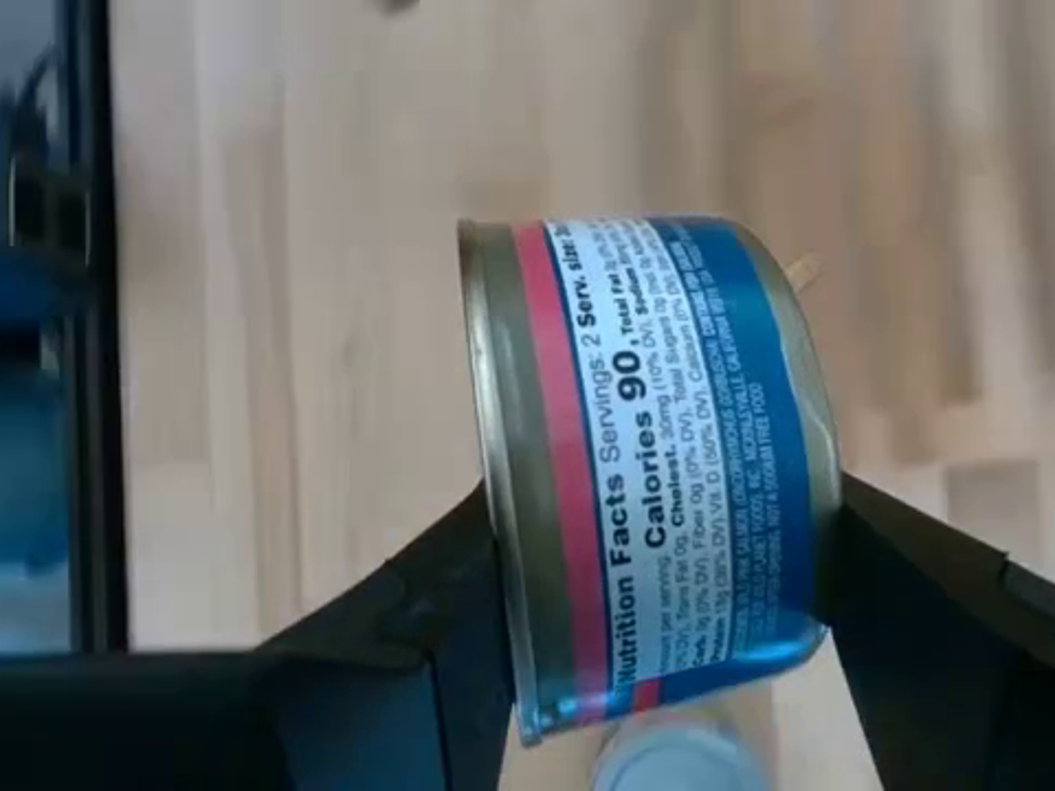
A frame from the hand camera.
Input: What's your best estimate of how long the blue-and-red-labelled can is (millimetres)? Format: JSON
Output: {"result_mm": 66}
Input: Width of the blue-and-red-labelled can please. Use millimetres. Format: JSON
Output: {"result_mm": 43}
